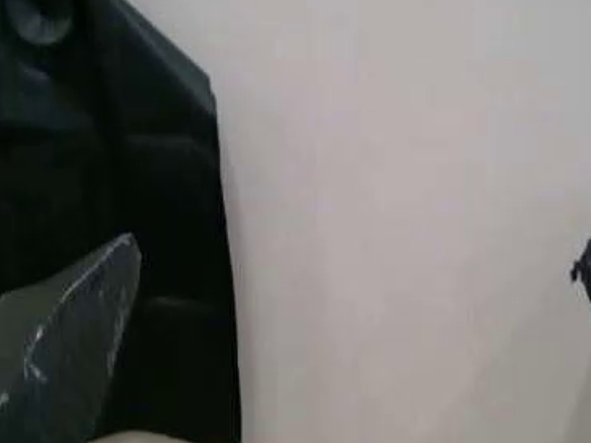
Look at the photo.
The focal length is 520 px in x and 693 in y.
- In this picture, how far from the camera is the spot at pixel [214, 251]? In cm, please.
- Around 45.5cm.
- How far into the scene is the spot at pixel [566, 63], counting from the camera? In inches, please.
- 18.2in from the camera.
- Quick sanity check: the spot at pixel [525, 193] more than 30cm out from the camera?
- yes
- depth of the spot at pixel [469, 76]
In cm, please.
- It's about 46.4cm away.
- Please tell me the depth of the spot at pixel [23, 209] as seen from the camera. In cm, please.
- It's roughly 45.3cm from the lens.
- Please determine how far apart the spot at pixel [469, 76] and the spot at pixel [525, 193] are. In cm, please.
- Approximately 10.0cm.
